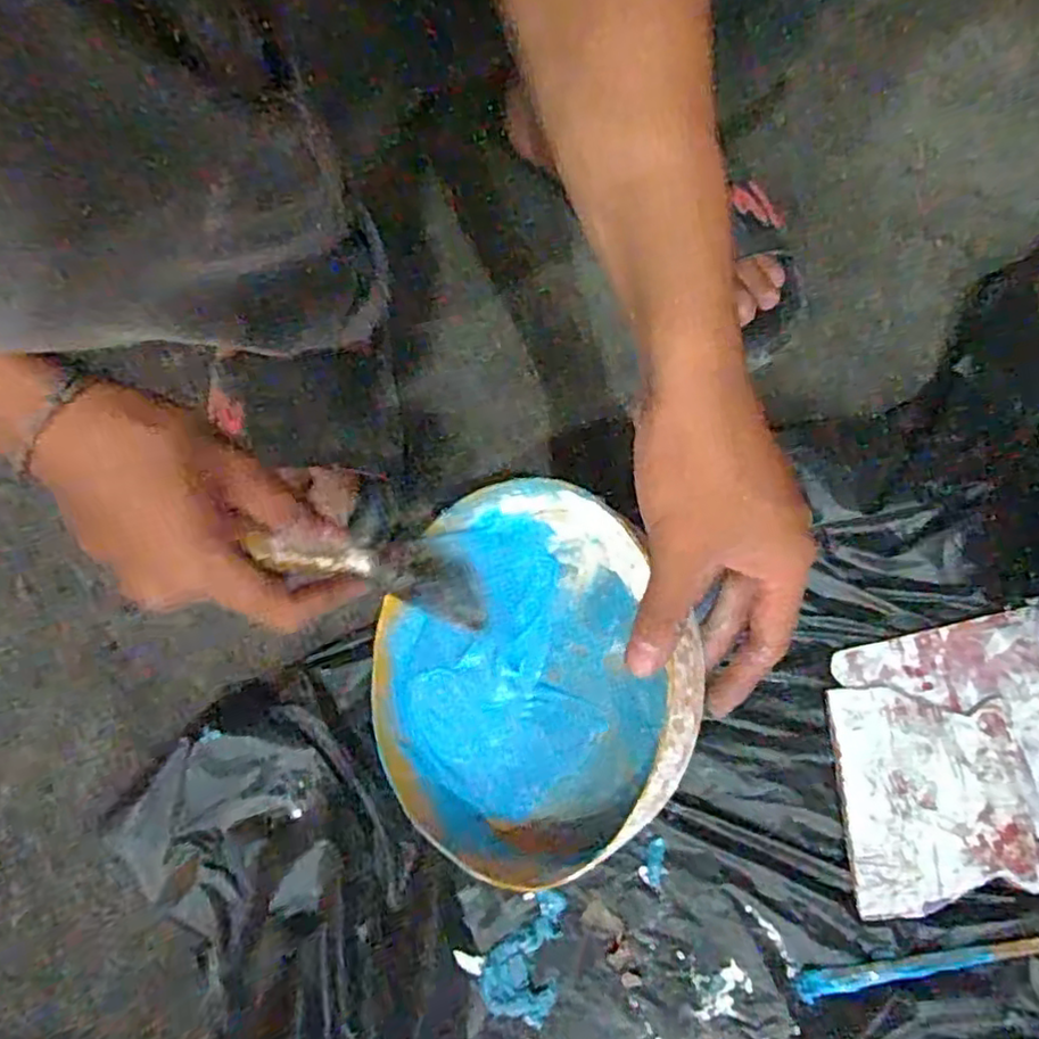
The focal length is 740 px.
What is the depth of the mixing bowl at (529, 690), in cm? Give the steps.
Opposite edges: (537, 478), (537, 893)
True span ≈ 21.9 cm
Apparent span = 893 - 478 = 415 px
Depth = focal length * true span / apparent span = 740 * 21.9 / 415 = 39.1 cm
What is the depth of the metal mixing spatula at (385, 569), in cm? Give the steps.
Opposite edges: (245, 539), (486, 611)
True span ≈ 12.9 cm
Apparent span = sqrt((486 - 245)^2 + (611 - 539)^2) = 252 px
Depth = focal length * true span / apparent span = 740 * 12.9 / 252 = 37.9 cm
